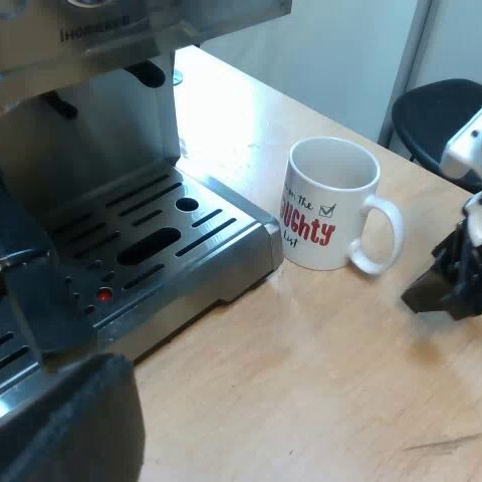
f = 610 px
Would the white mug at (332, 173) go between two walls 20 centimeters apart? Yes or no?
Yes.
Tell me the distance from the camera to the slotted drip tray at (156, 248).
46.7 centimeters.
